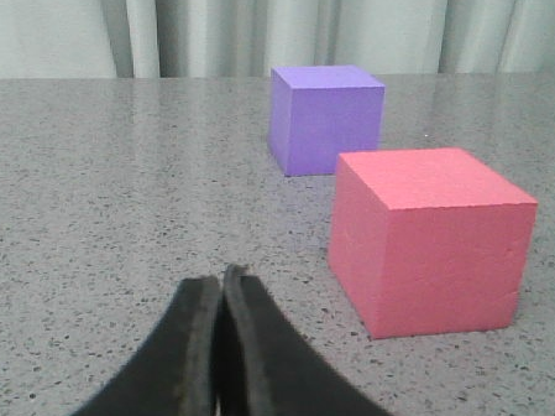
The arm nudges the purple cube at x=324, y=118 directly toward the pink-red cube at x=429, y=240. In which image direction does the purple cube at x=324, y=118 move, left or right?
right
If the arm adds an item to the right end of the row formed by the pink-red cube at x=429, y=240 and the purple cube at x=324, y=118, which one does it go next to, the purple cube at x=324, y=118 or the pink-red cube at x=429, y=240?
the pink-red cube
If the camera fired its flash, would the purple cube at x=324, y=118 catch less of that light than the pink-red cube at x=429, y=240?
yes
